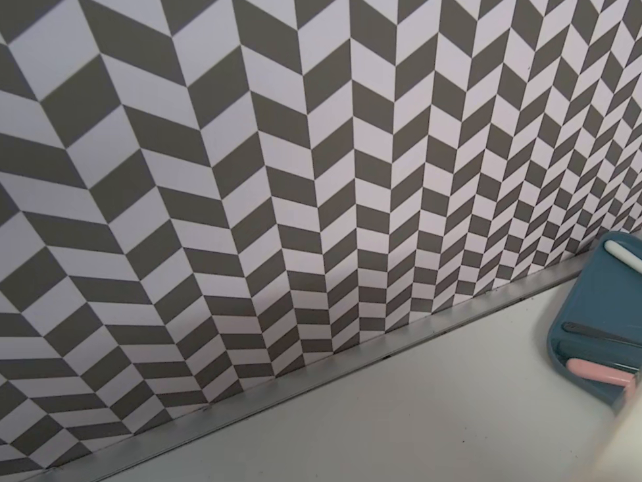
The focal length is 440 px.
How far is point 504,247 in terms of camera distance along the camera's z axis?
412mm

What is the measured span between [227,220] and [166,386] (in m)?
0.144

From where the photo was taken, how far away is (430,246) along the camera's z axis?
0.370m

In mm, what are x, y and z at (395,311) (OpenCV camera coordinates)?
(70, 62, 411)

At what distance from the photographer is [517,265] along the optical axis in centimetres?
44.2

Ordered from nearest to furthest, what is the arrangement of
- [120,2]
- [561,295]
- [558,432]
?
1. [120,2]
2. [558,432]
3. [561,295]

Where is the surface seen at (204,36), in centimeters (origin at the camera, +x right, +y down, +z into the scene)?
(-4.5, -8.2, 22.4)

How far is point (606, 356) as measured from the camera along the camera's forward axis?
363 mm

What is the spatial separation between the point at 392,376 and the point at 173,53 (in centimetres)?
27.1

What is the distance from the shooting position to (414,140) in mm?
291

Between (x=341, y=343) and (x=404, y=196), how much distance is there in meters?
0.156

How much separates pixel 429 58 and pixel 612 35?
15.3 centimetres

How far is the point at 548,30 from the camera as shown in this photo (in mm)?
266

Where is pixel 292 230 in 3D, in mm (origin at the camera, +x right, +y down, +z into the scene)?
(-14, -5, 309)

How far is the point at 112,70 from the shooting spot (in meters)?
0.224

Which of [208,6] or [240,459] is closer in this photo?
[208,6]

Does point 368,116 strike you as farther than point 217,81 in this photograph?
Yes

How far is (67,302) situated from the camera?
0.961 feet

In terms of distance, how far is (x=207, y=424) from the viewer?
0.382 m

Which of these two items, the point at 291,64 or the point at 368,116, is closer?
the point at 291,64

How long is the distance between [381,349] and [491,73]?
9.84 inches

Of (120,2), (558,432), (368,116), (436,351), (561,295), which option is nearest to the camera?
(120,2)

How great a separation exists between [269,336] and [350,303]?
67mm
